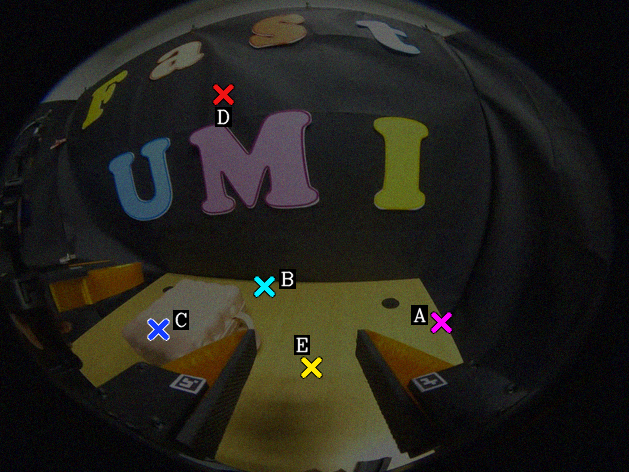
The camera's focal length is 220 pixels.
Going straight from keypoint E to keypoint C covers thirty-three centimetres.
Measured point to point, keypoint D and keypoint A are ninety-five centimetres apart.
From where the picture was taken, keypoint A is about forty-six centimetres away.
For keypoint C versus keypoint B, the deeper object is keypoint B.
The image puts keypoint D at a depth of forty-three centimetres.
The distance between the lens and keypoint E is thirty-eight centimetres.
